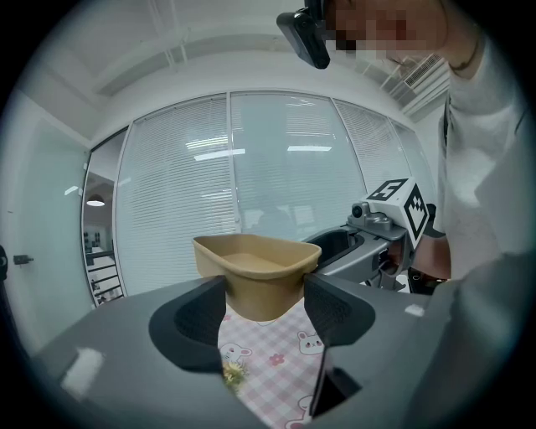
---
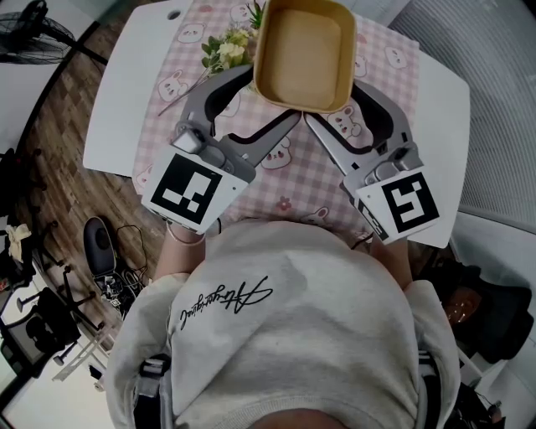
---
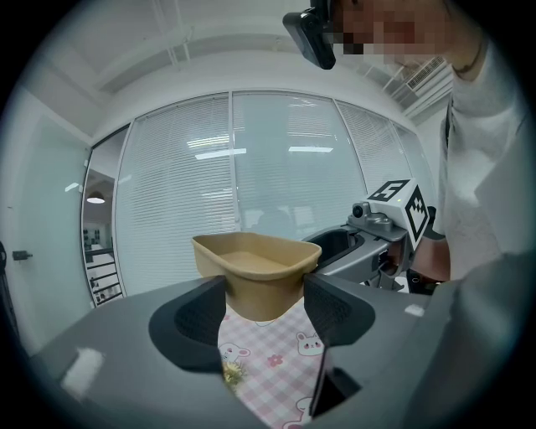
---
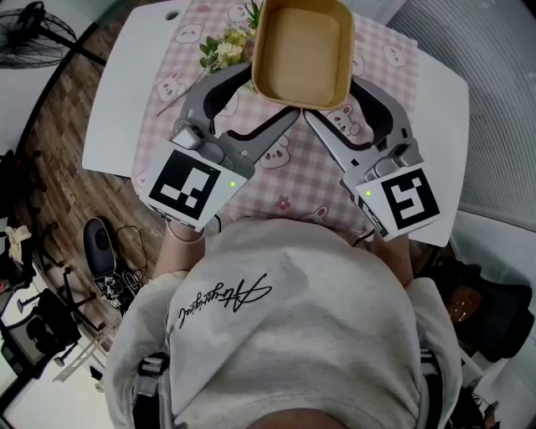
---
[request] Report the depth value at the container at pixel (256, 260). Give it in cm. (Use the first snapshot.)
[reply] ~15.8 centimetres
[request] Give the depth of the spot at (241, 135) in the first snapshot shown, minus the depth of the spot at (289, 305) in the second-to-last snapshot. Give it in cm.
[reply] 76.0 centimetres
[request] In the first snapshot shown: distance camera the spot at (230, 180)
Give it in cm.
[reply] ~80.7 centimetres
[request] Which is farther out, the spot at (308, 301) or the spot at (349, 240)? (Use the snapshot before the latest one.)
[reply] the spot at (349, 240)
